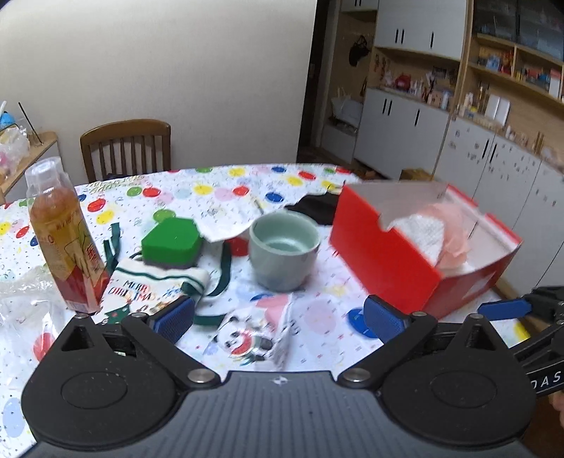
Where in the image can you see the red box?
(416, 246)

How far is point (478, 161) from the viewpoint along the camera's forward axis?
1.413 meters

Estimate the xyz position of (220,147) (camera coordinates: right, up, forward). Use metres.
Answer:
(-0.292, 0.433, 1.239)

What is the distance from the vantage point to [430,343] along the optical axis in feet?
0.252

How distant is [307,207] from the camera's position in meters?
0.485

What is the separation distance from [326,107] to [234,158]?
2.032 metres

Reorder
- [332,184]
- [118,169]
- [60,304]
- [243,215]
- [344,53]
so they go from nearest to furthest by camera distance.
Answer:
1. [60,304]
2. [243,215]
3. [332,184]
4. [118,169]
5. [344,53]

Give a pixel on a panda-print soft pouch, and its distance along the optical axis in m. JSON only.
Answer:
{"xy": [254, 334], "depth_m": 0.239}

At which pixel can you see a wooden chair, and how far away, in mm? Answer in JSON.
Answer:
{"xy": [125, 148], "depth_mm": 1006}

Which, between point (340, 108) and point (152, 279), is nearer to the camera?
point (152, 279)

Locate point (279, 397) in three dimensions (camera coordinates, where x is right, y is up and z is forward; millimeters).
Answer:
(0, -36, 50)

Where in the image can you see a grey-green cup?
[284,252]

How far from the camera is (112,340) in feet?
0.246

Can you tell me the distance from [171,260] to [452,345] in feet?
0.977

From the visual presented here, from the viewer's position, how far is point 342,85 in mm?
2675

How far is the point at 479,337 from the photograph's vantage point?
69 mm

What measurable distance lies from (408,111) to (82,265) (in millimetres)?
2359

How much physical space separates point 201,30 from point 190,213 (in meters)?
0.962

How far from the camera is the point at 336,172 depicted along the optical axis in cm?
68.3

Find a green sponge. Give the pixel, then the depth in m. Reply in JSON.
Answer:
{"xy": [171, 243], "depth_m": 0.302}

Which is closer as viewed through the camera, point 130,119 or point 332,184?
point 332,184

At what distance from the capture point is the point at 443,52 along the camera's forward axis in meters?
1.361
